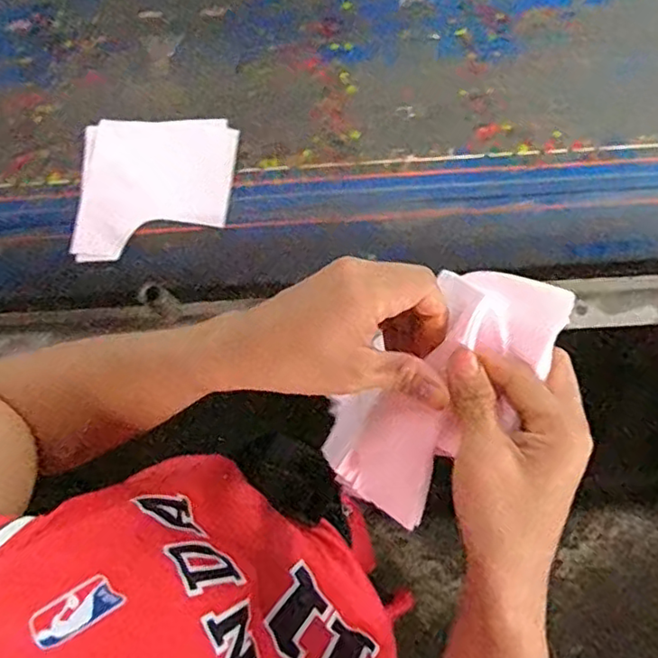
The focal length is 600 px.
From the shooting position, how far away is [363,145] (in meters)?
0.621

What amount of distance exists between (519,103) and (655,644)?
139.4cm

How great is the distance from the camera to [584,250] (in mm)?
595

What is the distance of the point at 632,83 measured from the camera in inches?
24.91

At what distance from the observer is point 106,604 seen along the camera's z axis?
26.8 cm

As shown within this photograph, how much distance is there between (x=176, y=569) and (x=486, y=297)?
0.223 meters

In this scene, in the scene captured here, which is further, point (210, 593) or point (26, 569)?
point (210, 593)

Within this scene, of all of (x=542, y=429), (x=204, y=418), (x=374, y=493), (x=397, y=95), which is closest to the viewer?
(x=542, y=429)

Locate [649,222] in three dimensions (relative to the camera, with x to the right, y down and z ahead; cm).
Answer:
(32.4, -10.9, 60.0)

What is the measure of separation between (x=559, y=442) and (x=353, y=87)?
0.467 m

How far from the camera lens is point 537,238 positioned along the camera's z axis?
0.600 metres

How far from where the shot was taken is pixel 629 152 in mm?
619

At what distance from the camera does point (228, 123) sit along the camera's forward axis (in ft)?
2.062

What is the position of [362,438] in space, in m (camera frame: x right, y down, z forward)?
(0.022, 0.069, 0.400)

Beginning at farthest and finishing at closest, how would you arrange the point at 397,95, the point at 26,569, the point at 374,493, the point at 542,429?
1. the point at 397,95
2. the point at 374,493
3. the point at 542,429
4. the point at 26,569

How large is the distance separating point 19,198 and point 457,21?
0.520m

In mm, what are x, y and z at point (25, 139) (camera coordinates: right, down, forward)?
(-329, -207, 630)

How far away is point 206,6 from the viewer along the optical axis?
2.166 ft

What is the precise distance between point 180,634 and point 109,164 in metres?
0.469

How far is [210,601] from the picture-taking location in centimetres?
32.8

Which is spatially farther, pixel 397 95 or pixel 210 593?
pixel 397 95

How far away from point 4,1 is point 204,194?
0.350 metres
